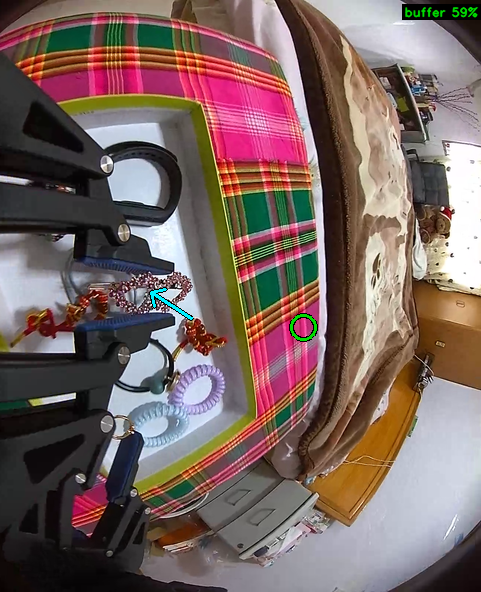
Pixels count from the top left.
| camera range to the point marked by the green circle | 0.280m |
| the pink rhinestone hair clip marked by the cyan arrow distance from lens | 0.129m |
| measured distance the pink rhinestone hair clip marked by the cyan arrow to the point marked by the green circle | 0.213m |
